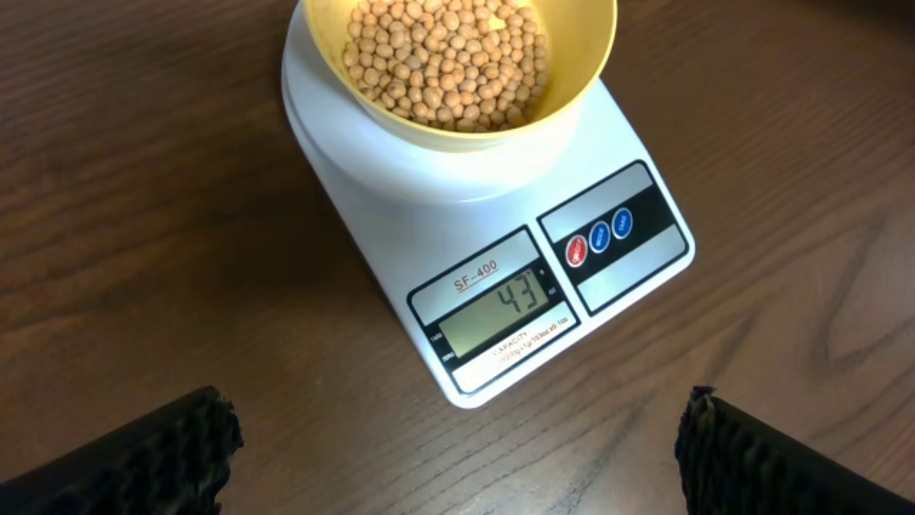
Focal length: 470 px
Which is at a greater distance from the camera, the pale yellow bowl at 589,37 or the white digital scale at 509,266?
white digital scale
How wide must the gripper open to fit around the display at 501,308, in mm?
18
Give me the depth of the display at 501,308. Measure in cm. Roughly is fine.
22
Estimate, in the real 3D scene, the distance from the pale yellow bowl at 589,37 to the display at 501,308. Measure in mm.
122
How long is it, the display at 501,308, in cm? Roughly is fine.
5
